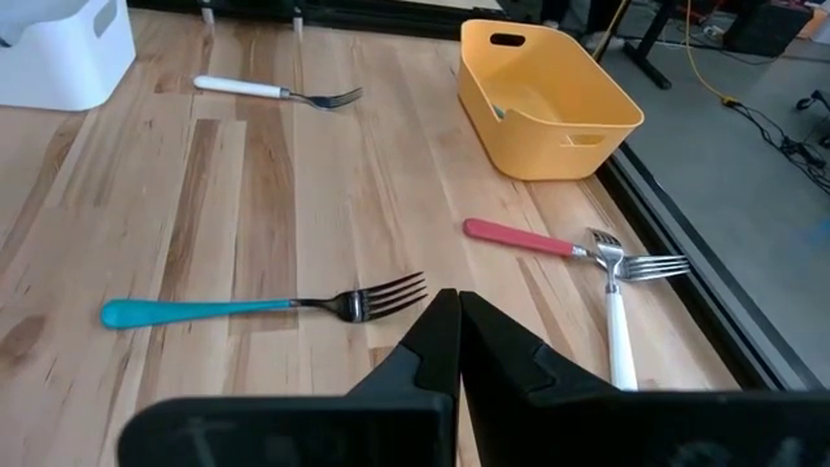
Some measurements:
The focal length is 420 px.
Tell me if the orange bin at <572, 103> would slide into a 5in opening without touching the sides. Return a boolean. false
